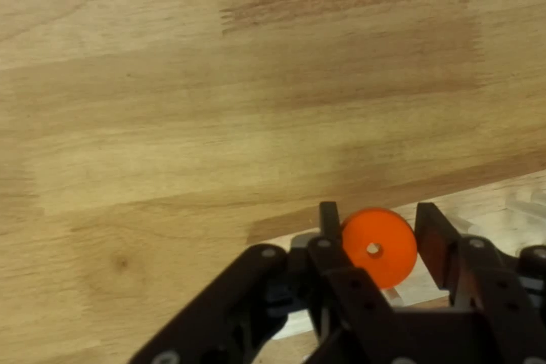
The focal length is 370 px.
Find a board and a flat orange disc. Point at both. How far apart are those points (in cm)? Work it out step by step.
Board: at (485, 202), depth ≈ 20.6 cm
Flat orange disc: at (395, 247), depth ≈ 16.9 cm
Gap in the image plane ≈ 6.1 cm
Depth gap = 20.6 - 16.9 = 3.7 cm
Straight-line distance = sqrt(gap in the image plane^2 + depth gap^2) = sqrt(6.1^2 + 3.7^2) = 7.1 cm
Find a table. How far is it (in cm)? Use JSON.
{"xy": [161, 127], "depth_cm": 19.7}
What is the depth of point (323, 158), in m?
0.201
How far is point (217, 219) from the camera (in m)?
0.203
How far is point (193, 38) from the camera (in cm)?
19.2
